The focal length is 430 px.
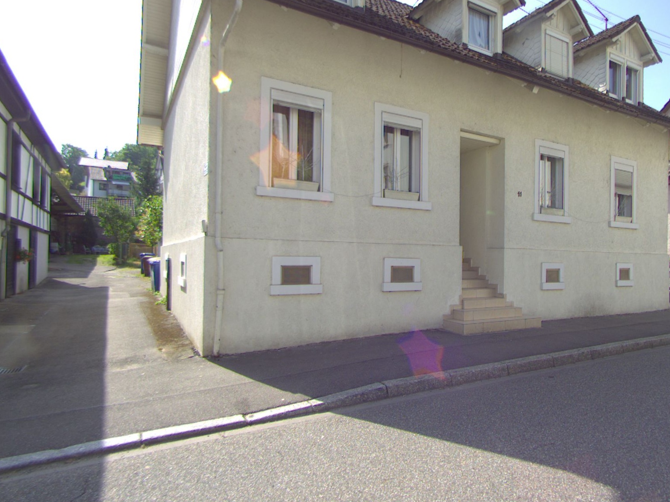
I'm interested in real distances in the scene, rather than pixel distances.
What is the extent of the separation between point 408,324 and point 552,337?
2662mm

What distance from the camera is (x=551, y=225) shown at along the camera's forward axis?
32.4 feet

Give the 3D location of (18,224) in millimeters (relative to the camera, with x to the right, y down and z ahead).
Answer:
(-9956, -809, 14209)

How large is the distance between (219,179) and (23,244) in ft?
39.8

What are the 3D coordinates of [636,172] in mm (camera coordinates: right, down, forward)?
(8604, -2162, 11545)

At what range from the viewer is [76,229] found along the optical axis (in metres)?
43.9

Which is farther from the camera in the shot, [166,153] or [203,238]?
[166,153]

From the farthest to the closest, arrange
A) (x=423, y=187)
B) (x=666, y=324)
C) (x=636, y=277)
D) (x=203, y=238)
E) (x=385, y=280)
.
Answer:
(x=636, y=277) > (x=666, y=324) > (x=423, y=187) > (x=385, y=280) > (x=203, y=238)

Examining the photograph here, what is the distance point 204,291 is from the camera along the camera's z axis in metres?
6.38

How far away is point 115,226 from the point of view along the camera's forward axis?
3122 centimetres

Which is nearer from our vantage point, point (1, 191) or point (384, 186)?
point (384, 186)

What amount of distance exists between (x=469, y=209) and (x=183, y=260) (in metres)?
6.35

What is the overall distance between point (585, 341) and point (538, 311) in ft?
7.85

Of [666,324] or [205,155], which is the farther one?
[666,324]

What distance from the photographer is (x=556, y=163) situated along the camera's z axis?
10.1 m

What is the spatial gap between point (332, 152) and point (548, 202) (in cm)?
621

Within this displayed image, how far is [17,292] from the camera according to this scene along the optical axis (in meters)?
13.2

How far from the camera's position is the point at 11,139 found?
43.0 feet

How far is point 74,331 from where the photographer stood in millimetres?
8144

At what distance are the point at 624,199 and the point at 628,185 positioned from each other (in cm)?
39

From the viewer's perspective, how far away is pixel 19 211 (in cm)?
1401

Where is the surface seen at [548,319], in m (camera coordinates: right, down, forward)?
(4.89, 1.51, 9.41)

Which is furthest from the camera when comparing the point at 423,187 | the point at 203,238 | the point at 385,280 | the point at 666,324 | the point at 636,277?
the point at 636,277
